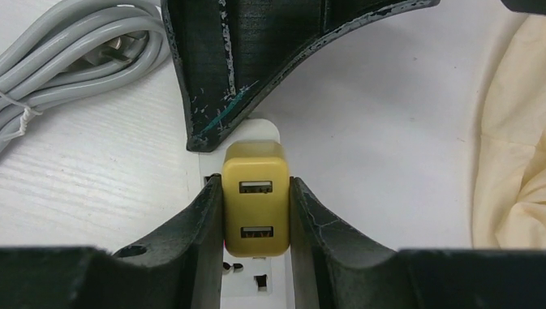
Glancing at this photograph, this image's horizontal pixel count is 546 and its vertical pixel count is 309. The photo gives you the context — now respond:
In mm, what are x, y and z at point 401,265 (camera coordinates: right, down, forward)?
(12, 11, 35)

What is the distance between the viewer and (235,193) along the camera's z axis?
0.433 ft

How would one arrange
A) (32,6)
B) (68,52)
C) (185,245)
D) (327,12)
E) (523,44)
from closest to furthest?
(185,245), (327,12), (68,52), (32,6), (523,44)

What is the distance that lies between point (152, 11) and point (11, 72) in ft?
0.254

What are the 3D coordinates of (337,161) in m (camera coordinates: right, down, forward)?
(0.044, 0.005, 0.244)

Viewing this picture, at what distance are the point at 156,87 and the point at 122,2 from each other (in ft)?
0.171

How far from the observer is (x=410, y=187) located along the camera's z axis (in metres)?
0.257

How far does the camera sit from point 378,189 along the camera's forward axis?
25.2 centimetres

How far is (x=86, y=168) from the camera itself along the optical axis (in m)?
0.208

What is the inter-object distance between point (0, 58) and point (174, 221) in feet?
0.492

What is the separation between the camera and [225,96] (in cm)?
15.3

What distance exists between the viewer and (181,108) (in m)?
0.218

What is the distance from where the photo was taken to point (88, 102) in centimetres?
20.6

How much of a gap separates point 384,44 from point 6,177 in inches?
10.03

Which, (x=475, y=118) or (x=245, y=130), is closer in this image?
(x=245, y=130)

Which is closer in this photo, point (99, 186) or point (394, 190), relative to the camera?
point (99, 186)

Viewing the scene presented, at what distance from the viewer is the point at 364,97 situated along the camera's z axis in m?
0.245

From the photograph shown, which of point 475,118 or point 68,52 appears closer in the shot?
point 68,52

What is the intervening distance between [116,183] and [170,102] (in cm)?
6.0

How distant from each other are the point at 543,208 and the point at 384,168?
10.6 centimetres

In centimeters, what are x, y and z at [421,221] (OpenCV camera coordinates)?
(10.8, 4.8, 26.1)

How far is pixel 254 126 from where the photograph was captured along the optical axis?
6.83 inches

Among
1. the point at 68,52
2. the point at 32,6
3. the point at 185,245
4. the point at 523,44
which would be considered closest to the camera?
the point at 185,245
